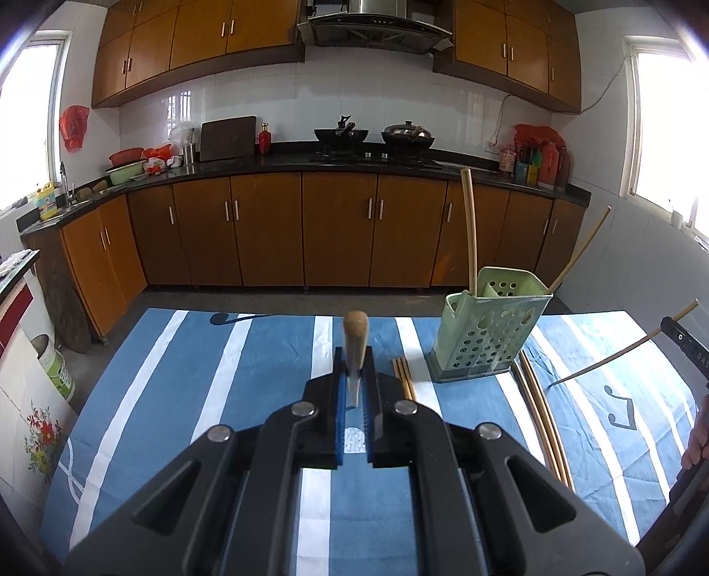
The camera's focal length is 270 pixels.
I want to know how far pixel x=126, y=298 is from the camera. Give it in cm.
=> approximately 123.8 cm
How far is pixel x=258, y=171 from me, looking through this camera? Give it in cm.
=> approximately 119.6 cm
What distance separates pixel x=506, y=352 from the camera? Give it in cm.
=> approximately 32.2 cm
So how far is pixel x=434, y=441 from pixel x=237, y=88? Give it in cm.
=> approximately 209.0 cm
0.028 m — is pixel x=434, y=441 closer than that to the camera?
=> no
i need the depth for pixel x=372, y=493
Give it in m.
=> approximately 0.208 m
